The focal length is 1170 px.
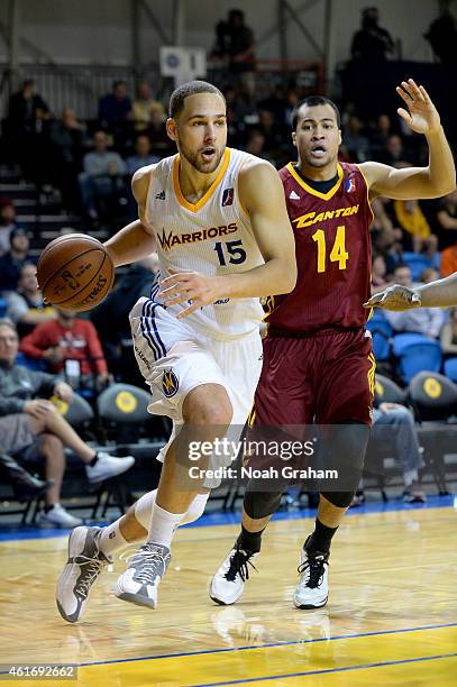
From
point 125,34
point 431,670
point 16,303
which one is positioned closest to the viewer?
point 431,670

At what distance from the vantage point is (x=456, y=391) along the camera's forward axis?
10.9 meters

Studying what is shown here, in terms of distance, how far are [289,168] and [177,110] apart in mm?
1288

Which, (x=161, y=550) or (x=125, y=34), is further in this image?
(x=125, y=34)

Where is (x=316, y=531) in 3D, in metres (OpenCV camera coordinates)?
(0.42, 0.90, 5.62)

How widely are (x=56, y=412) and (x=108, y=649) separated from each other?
4.90 m

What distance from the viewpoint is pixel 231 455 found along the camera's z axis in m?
5.13

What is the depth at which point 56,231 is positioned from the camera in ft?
53.2

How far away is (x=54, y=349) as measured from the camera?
1011cm

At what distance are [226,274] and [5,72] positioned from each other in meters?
15.4

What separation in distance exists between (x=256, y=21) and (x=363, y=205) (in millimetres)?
17551

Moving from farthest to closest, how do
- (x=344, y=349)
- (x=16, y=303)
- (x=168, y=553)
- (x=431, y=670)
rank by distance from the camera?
(x=16, y=303), (x=344, y=349), (x=168, y=553), (x=431, y=670)

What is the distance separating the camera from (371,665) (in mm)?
4027

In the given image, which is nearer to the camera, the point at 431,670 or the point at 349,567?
the point at 431,670

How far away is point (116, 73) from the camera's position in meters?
20.9

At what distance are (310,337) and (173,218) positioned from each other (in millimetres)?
1073

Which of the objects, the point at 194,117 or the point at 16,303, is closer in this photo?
the point at 194,117

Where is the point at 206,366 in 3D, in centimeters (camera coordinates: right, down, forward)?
(-9, 9, 468)

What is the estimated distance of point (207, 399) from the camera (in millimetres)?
4477

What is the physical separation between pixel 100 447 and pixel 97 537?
4.55 meters

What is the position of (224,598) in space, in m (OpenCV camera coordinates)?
(-0.02, 1.21, 5.52)

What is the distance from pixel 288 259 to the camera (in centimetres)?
456

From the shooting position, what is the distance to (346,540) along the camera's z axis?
7949 mm
